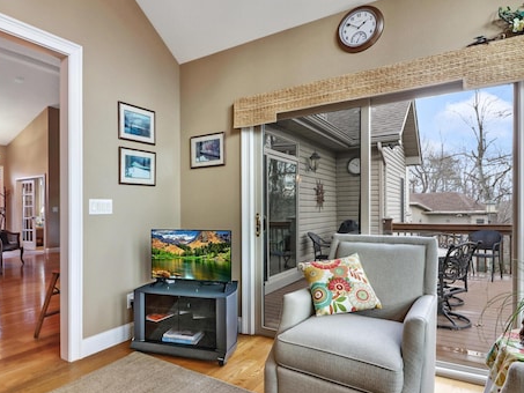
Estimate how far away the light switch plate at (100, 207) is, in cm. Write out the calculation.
Edges: (88, 206), (113, 206)
Actual size ≈ 20.1 cm
Size in pixels = 113 - 88 = 25 px
Focal length ≈ 320 px
Distance from the camera = focal length × actual size / size in pixels = 320 × 20.1 / 25 = 257.3 cm
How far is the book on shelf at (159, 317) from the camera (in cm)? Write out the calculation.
Edges: (145, 316), (173, 316)
Actual size ≈ 22.7 cm
Size in pixels = 173 - 145 = 28 px
Distance from the camera = focal length × actual size / size in pixels = 320 × 22.7 / 28 = 259.4 cm
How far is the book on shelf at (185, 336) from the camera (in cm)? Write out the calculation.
Edges: (162, 334), (201, 338)
Actual size ≈ 31.3 cm
Size in pixels = √((201 - 162)² + (338 - 334)²) = 39 px
Distance from the camera = focal length × actual size / size in pixels = 320 × 31.3 / 39 = 256.8 cm
